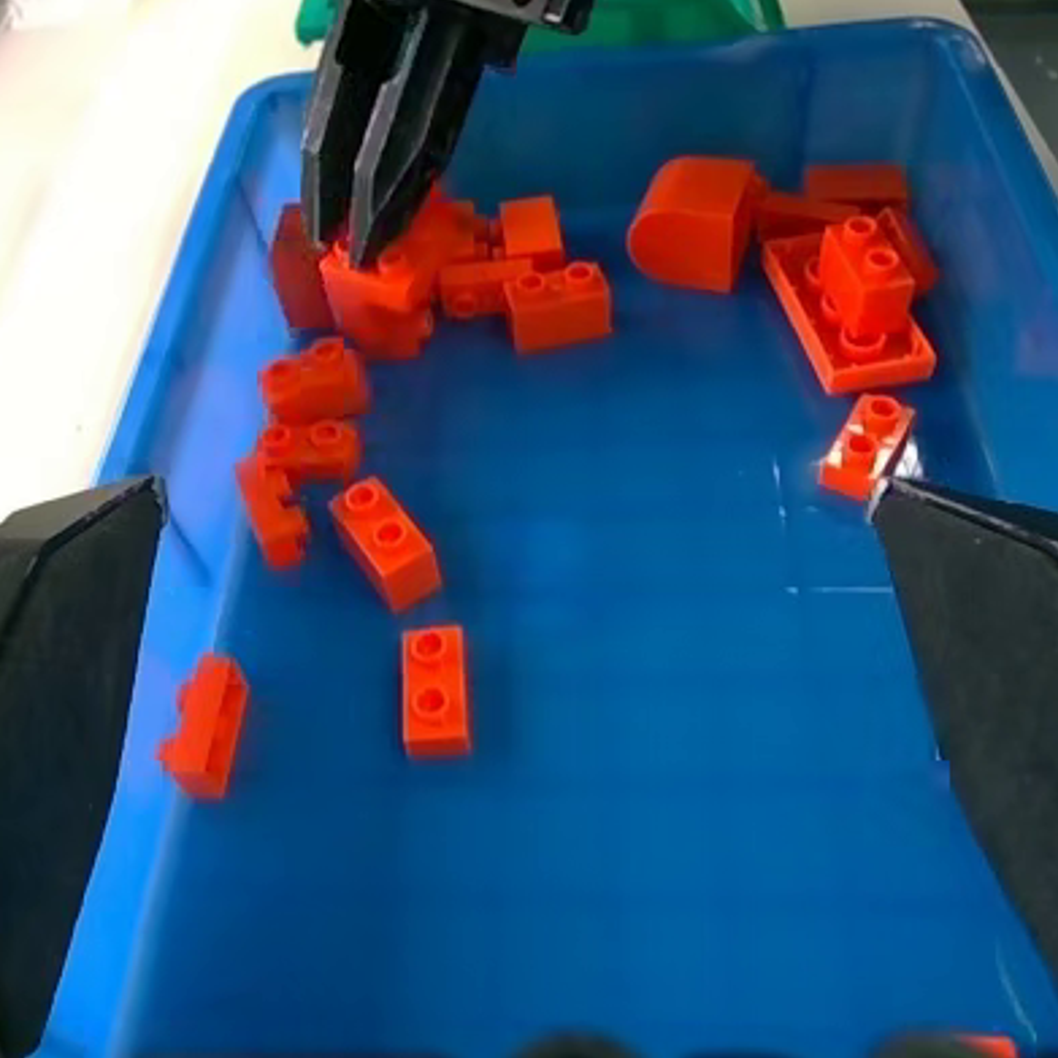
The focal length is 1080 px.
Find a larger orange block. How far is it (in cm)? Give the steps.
Location: (391, 550)
Endpoints: (347, 488), (425, 595)
Span in the image = sqrt((425 - 347)^2 + (595 - 488)^2) = 132 px
True span: about 3.4 cm
Depth = focal length * true span / span in the image = 1080 * 3.4 / 132 = 27.8 cm
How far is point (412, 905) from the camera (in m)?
0.229
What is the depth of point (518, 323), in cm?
31.9
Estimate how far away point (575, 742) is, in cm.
24.8
